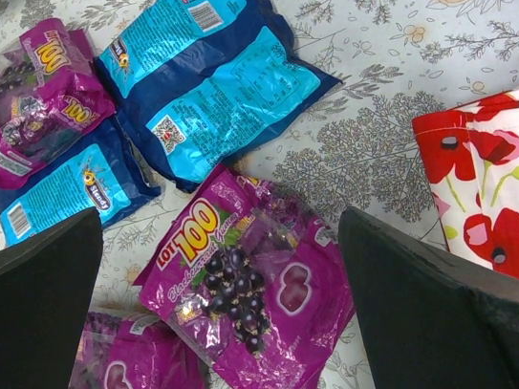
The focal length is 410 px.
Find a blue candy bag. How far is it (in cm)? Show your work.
Pixel: (210, 83)
Opposite edges: (129, 135), (277, 14)
Size in pixels = √((277 − 129)² + (135 − 14)²) = 191 px
Physical size ≈ 17.9 cm
Distance from the camera = focal length × physical size / size in pixels = 410 × 17.9 / 191 = 38.4 cm
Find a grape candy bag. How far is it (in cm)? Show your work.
Pixel: (242, 279)
Opposite edges: (174, 225), (334, 344)
Size in pixels = √((334 − 174)² + (344 − 225)²) = 199 px
Physical size ≈ 15.0 cm
Distance from the camera = focal length × physical size / size in pixels = 410 × 15.0 / 199 = 30.9 cm
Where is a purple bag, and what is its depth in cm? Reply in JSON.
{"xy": [135, 356], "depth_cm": 32.3}
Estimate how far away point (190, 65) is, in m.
0.38
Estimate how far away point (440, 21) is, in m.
0.34
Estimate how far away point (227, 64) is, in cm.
36.9
